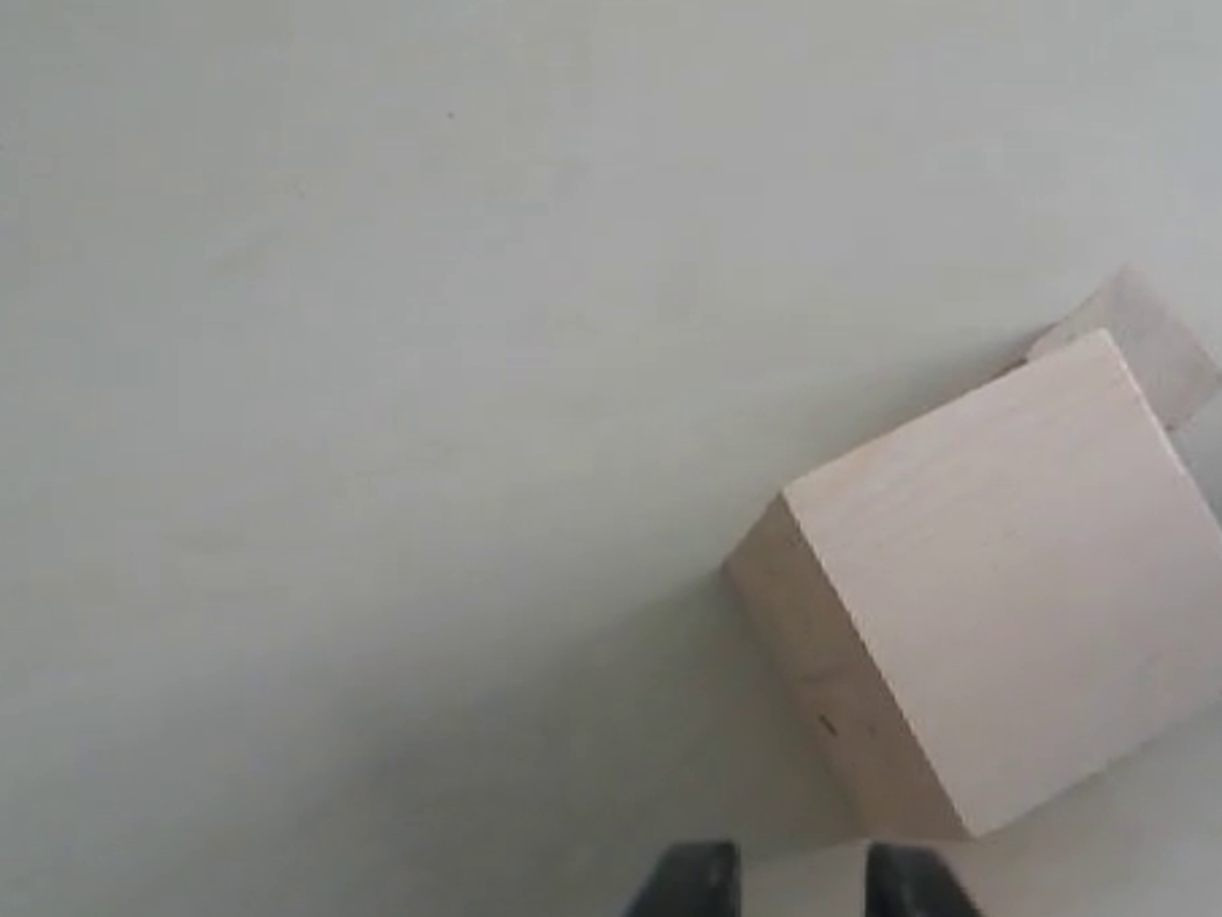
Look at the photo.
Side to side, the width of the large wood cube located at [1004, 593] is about 0.101 meters.
